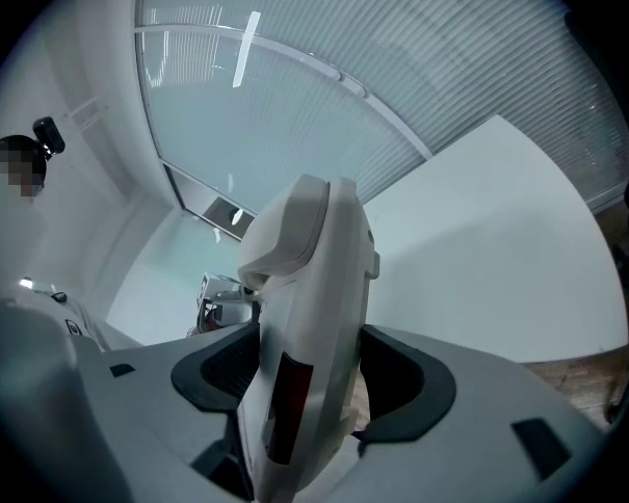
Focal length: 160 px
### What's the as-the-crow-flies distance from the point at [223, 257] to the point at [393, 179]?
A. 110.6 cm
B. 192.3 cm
B

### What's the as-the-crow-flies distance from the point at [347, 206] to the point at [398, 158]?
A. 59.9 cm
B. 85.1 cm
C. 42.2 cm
A

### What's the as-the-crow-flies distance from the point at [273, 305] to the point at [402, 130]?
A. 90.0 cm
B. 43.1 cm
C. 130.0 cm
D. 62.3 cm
D

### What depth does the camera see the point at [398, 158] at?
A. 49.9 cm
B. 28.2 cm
A

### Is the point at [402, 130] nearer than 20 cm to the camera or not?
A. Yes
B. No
B

